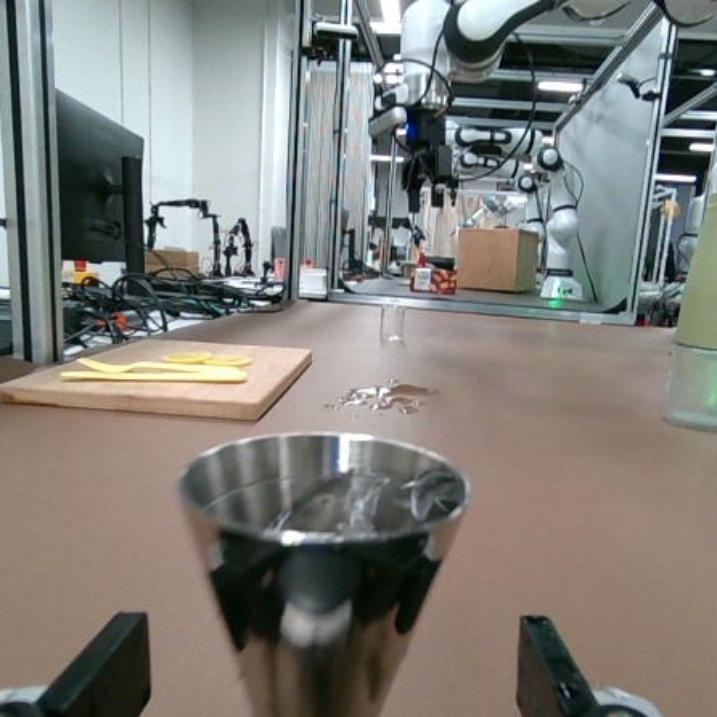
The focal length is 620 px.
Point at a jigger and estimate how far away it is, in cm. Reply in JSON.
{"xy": [340, 521], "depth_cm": 14.6}
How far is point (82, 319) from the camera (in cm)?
96.0
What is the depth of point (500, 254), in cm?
334.7
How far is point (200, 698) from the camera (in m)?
0.212
